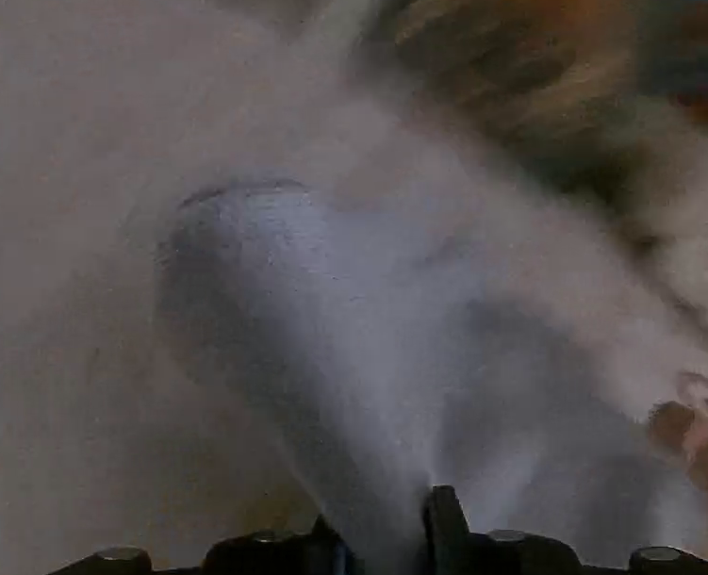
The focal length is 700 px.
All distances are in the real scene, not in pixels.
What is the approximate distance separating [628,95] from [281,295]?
34.7 centimetres

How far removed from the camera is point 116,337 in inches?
8.20

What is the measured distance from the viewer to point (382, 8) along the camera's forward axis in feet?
1.513

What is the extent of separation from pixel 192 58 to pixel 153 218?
0.405 ft

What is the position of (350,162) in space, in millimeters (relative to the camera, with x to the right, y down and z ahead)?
(-2, -61, 340)

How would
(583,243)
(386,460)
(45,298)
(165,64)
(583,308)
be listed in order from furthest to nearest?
(583,243), (583,308), (165,64), (45,298), (386,460)

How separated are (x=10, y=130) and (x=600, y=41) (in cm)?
33.2

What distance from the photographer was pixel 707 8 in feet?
1.200

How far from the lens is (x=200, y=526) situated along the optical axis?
0.593ft

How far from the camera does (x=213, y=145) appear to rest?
29.5cm

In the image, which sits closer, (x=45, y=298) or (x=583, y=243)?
(x=45, y=298)

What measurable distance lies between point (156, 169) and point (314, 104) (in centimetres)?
11.8

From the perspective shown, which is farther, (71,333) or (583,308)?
(583,308)

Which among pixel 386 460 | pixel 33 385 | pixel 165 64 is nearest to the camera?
pixel 386 460

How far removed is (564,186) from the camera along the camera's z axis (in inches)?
16.85

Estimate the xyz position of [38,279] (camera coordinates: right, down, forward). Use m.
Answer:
(-0.100, -0.004, 0.207)

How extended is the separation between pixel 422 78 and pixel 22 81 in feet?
0.868

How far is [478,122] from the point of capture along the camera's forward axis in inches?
17.32

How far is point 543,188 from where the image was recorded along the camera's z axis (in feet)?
1.427

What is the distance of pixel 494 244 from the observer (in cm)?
35.4

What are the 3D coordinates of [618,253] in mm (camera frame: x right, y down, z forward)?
(169, -23, 430)

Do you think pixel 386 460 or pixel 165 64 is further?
pixel 165 64

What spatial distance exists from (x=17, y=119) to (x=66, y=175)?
0.036 meters
